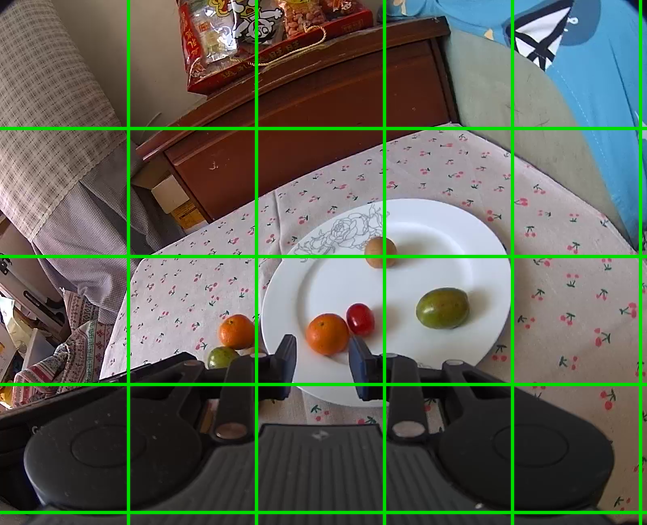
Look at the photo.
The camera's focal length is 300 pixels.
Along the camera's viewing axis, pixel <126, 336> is 34.6 cm out.
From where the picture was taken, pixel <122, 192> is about 53.5 cm away.
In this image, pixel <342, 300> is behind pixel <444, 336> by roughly 6.2 cm.
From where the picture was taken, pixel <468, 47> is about 26.1 cm away.
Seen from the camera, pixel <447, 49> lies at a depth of 31.4 cm.
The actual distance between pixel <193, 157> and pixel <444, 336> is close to 42.0 cm.
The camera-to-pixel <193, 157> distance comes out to 41.2 cm.
